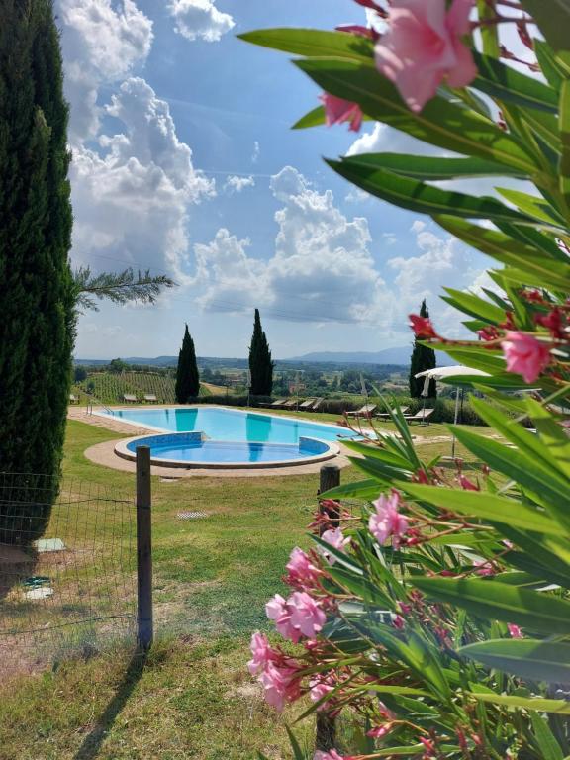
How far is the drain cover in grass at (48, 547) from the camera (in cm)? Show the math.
Edges: (35, 546), (64, 544)
Physical span ~ 29.7 cm
Span in the image = sqrt((64 - 35)**2 + (546 - 544)**2) = 29 px
Focal length ~ 540 px
Depth = focal length * physical span / span in the image = 540 * 29.7 / 29 = 553.0 cm
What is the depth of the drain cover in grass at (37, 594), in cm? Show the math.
Edges: (24, 595), (53, 591)
Physical span ~ 23.7 cm
Span in the image = sqrt((53 - 24)**2 + (595 - 591)**2) = 29 px
Depth = focal length * physical span / span in the image = 540 * 23.7 / 29 = 441.3 cm
